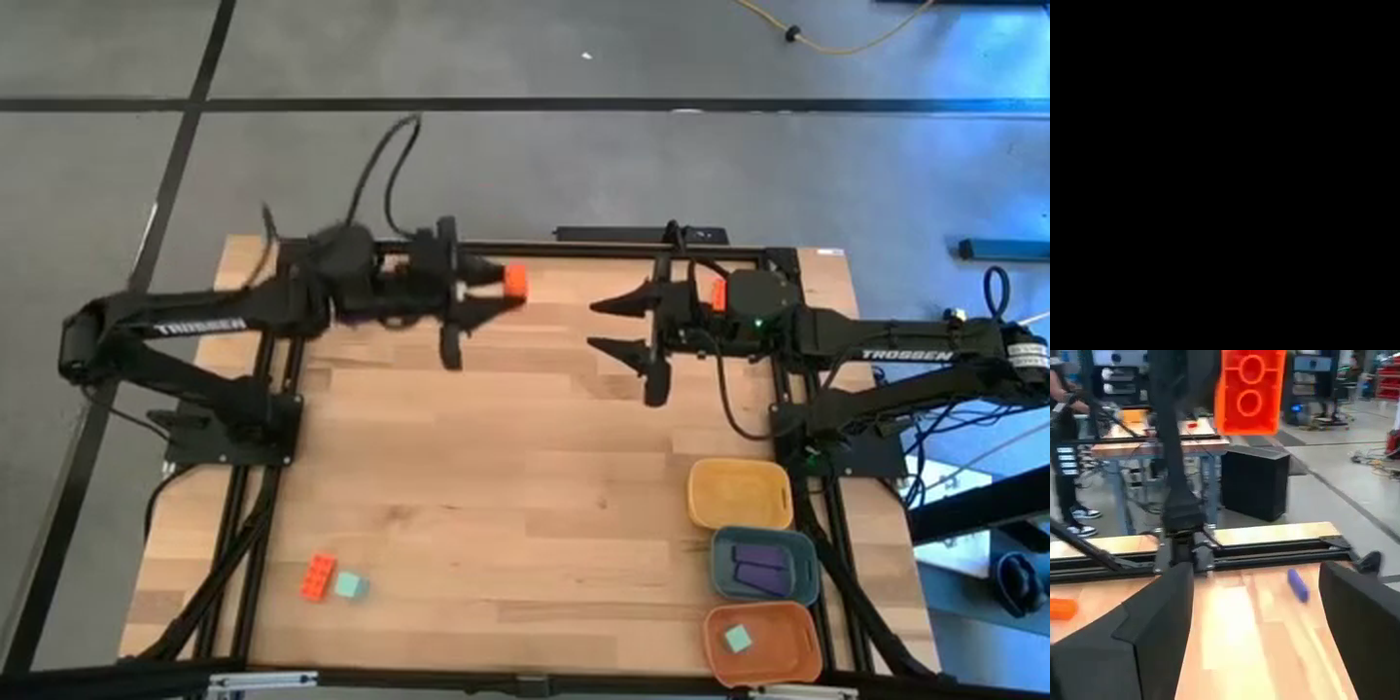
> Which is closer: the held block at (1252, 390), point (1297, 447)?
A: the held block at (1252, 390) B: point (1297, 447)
A
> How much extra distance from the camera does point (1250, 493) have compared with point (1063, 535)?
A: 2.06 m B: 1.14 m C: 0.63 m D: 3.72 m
A
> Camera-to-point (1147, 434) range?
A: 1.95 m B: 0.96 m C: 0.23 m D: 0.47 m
A
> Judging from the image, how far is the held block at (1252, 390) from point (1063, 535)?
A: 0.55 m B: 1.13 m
A
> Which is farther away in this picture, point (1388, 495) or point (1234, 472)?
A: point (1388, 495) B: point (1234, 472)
A
